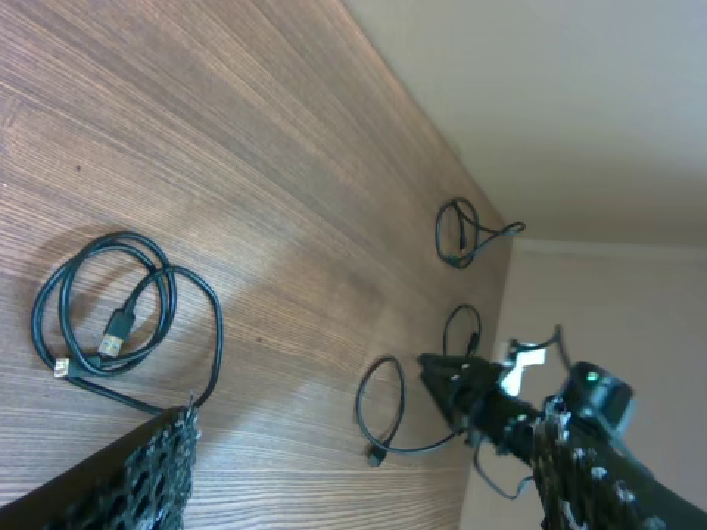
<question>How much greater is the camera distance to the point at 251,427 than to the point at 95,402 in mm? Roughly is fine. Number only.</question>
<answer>121</answer>
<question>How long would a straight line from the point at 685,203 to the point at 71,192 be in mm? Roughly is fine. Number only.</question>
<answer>813</answer>
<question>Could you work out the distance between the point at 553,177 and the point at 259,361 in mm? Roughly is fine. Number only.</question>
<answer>559</answer>
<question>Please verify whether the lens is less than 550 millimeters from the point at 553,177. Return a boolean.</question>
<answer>False</answer>
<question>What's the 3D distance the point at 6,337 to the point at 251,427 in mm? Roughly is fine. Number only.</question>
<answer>232</answer>
